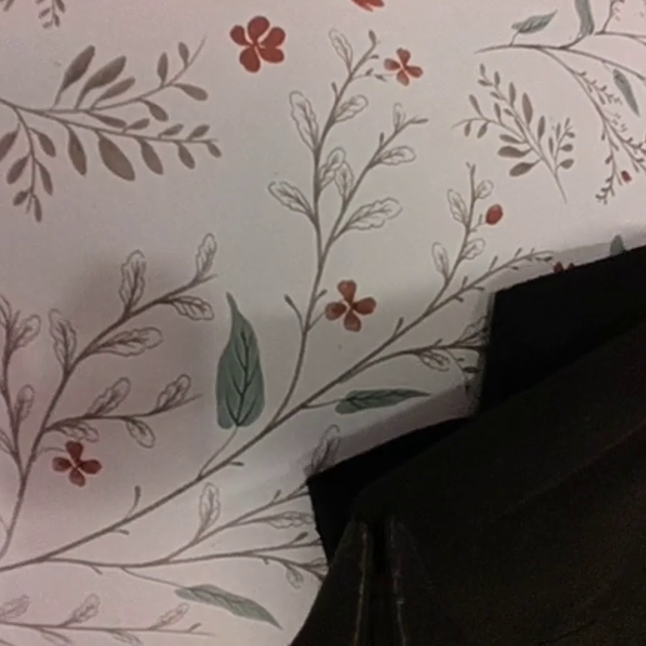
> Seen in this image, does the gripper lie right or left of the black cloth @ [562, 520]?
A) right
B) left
B
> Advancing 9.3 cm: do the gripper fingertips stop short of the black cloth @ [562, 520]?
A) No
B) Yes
A
